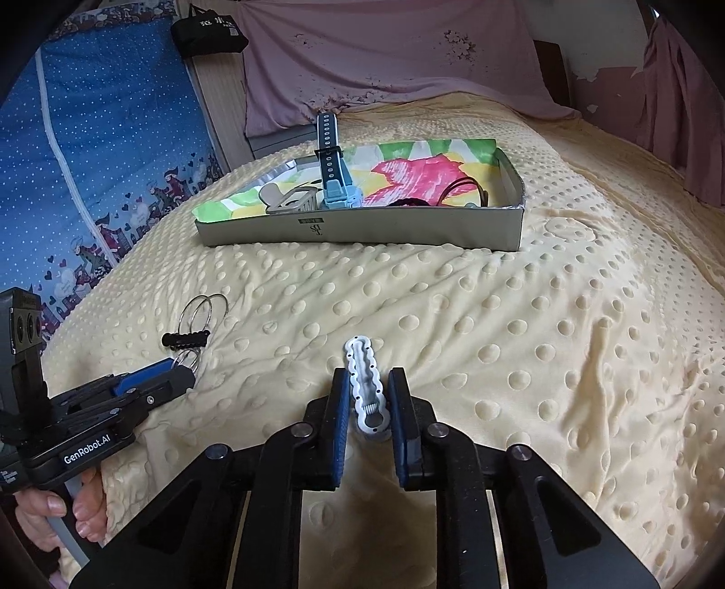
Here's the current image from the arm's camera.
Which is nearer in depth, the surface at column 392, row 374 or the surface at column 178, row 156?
the surface at column 392, row 374
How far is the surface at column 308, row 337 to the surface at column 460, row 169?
30.3 cm
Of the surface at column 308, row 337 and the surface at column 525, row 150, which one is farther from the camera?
the surface at column 525, row 150
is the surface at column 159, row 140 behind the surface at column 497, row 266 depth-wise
yes
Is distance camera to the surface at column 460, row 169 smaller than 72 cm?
yes
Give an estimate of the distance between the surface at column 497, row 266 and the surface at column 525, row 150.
39.9 cm
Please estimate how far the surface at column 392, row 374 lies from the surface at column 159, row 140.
121.4 cm
